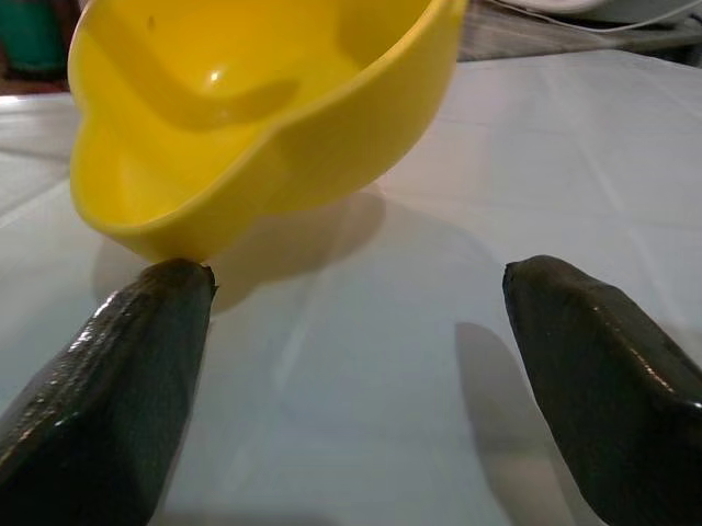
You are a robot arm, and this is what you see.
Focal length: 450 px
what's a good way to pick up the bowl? pinch it gently by the rim, with one finger inside and one outside, and keep it steady so it doesn't slip.
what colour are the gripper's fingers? black or very dark grey
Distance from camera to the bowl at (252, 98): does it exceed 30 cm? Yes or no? No
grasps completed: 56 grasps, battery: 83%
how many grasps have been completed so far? 56 grasps
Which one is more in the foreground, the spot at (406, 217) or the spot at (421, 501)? The spot at (421, 501)
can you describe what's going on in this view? two dark gripper fingers reach in from the bottom corners over a pale, shiny surface with faint creases. a glossy yellow bowl with a wavy rim is tilted near the left finger. in the background there's a bit of wood, a white object with a cable, and something green at the top left.
